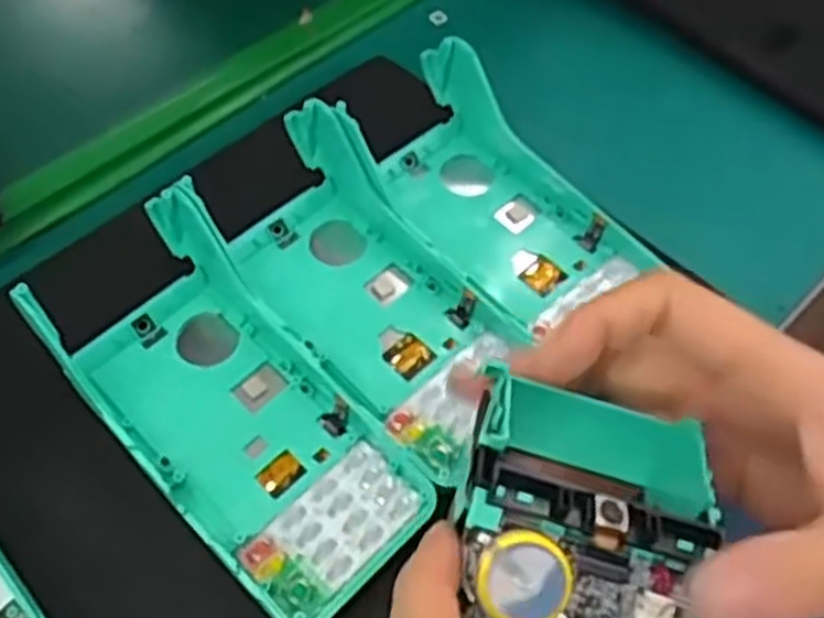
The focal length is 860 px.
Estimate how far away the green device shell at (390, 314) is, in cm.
36.4
